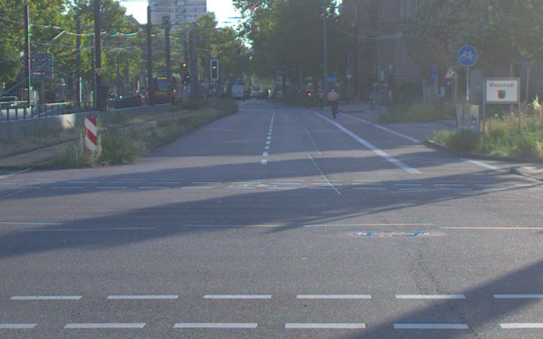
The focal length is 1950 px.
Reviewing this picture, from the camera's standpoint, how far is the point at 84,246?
19435 millimetres

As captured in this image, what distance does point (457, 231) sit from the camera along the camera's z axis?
824 inches

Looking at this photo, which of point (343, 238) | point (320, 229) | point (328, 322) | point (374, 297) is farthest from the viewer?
point (320, 229)

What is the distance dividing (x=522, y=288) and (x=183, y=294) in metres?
2.66

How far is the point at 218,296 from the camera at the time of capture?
14702 millimetres

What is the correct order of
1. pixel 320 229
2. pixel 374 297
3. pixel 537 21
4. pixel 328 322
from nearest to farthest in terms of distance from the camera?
pixel 328 322
pixel 374 297
pixel 320 229
pixel 537 21

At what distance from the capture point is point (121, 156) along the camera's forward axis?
41.5 m

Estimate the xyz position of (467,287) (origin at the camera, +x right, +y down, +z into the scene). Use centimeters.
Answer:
(154, 91, 1523)

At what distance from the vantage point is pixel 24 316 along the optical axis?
13.4 meters

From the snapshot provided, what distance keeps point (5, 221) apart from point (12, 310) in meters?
9.43

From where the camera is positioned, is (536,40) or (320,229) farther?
(536,40)

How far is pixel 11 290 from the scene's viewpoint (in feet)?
49.7

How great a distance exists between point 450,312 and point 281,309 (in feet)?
3.97

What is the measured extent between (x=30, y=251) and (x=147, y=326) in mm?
6128

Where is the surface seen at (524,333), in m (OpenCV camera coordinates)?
(1.61, 1.03, 12.38)

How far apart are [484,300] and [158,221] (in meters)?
9.14

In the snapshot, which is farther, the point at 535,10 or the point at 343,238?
the point at 535,10

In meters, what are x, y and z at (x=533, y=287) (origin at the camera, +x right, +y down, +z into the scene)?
(2.04, 0.91, 15.16)

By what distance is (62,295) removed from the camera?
48.2ft

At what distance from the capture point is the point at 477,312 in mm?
13555

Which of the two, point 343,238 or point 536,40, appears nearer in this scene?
point 343,238

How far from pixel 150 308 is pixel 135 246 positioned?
5523 millimetres

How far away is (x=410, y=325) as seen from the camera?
12719 millimetres
